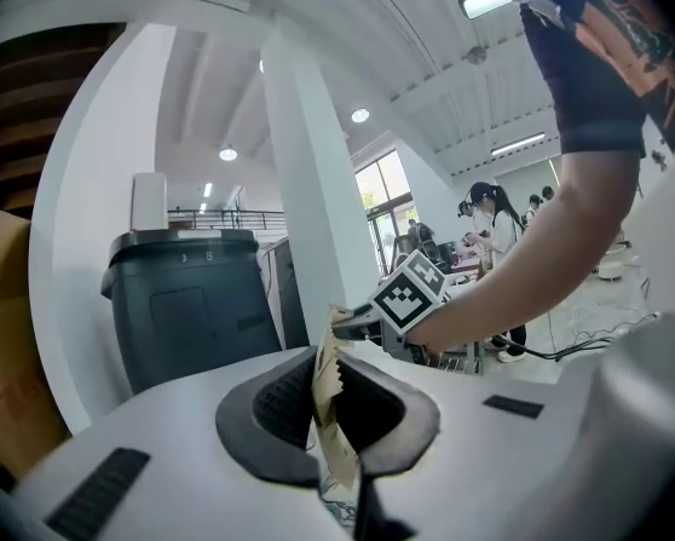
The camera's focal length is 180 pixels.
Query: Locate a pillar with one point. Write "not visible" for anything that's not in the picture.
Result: (312, 190)
